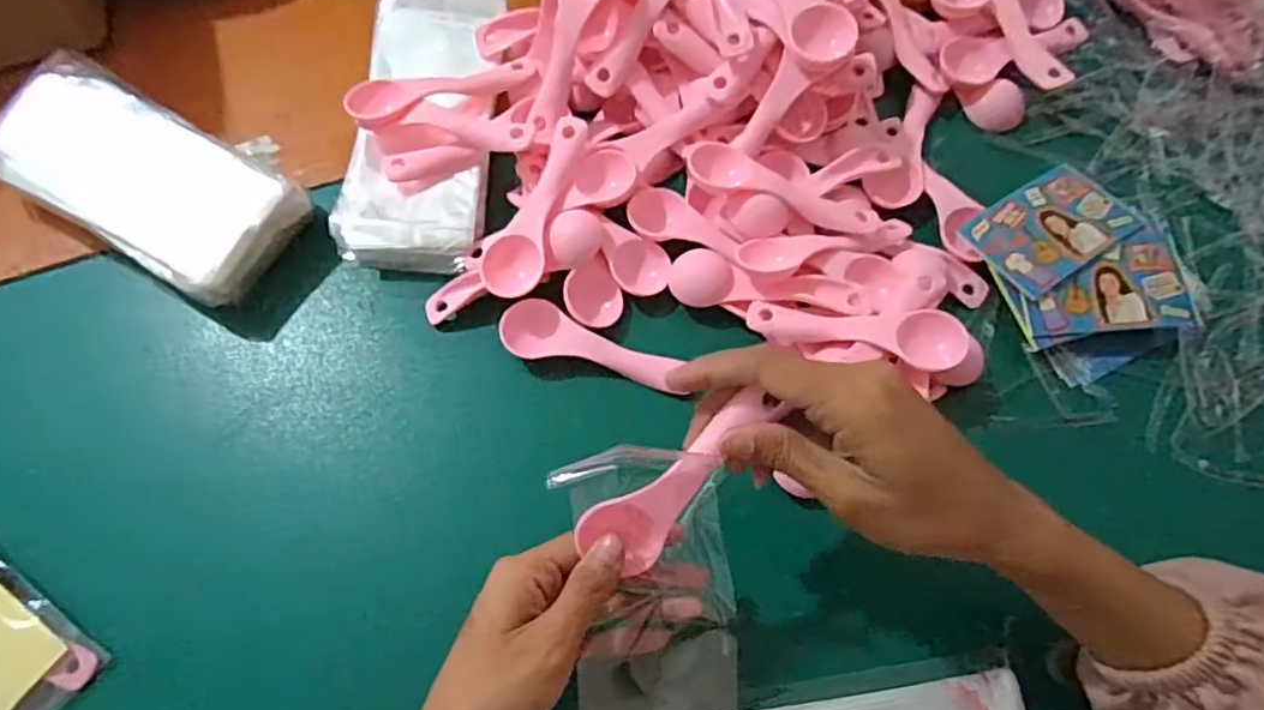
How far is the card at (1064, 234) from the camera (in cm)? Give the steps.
Opposite edges: (991, 269), (1106, 189)
Real size ~ 8.2 cm
Apparent size = sqrt((1106 - 991)**2 + (269 - 189)**2) = 140 px
Focal length ~ 700 px
Distance = focal length * real size / apparent size = 700 * 8.2 / 140 = 41.0 cm
